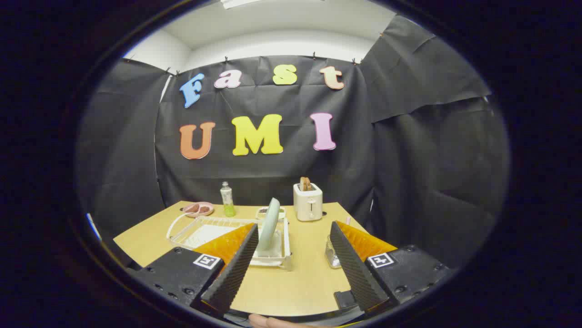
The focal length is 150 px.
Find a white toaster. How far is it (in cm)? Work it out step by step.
Location: (308, 202)
Edges: (293, 202), (322, 202)
Size in pixels = 322 - 293 = 29 px
Actual size ≈ 13.4 cm
Distance = focal length · actual size / size in pixels = 150 · 13.4 / 29 = 69.3 cm
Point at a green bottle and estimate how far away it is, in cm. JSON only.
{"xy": [227, 199], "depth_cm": 71.7}
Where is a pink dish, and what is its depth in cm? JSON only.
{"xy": [202, 211], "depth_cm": 69.4}
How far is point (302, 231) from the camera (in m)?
0.58
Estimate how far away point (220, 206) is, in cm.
85.8
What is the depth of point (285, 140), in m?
1.00
